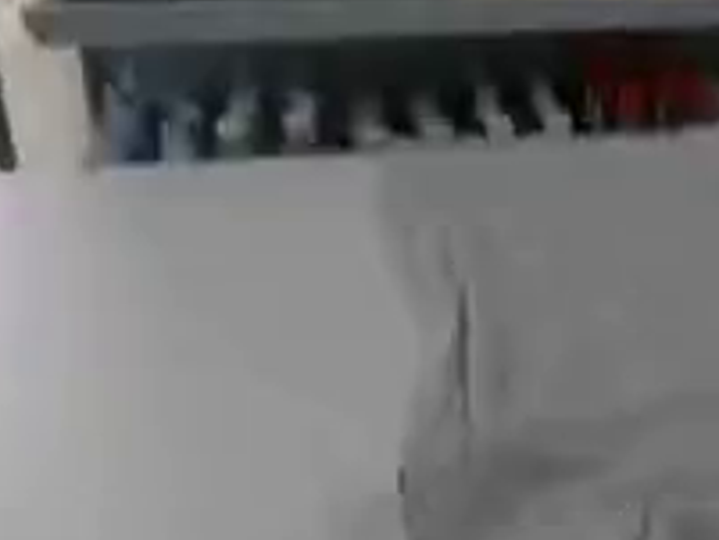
[request] Distance from camera: which is greater, the spot at pixel column 80, row 216 or the spot at pixel column 427, row 534?
[reply] spot at pixel column 80, row 216
[request] Find the depth of the spot at pixel column 667, row 398. (Unit: cm) Just the number.
[reply] 35.0
[request] Let me know the depth of the spot at pixel column 59, row 477. (Unit: cm) Just the number.
[reply] 34.0
[request] camera to the spot at pixel column 180, row 212 distance pls
(Unit: cm) Just the number.
[reply] 52.2
[request] Tell me which of the spot at pixel column 706, row 287 and the spot at pixel column 559, row 448 sits nearer to the lens.
[reply] spot at pixel column 559, row 448
